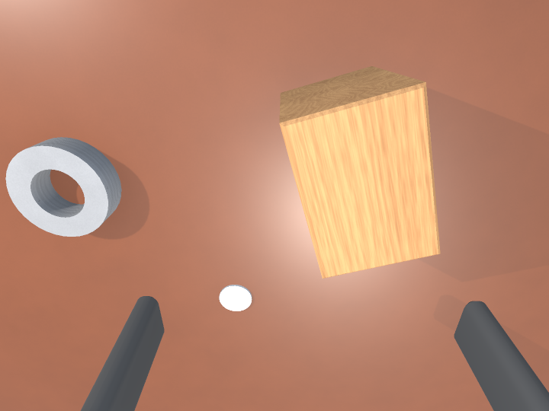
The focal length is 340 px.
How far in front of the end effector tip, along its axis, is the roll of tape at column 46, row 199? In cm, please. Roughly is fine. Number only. 11
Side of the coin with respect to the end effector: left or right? left
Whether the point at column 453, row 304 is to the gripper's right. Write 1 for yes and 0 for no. 1
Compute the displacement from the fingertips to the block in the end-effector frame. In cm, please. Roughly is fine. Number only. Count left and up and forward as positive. [-2, 4, 4]
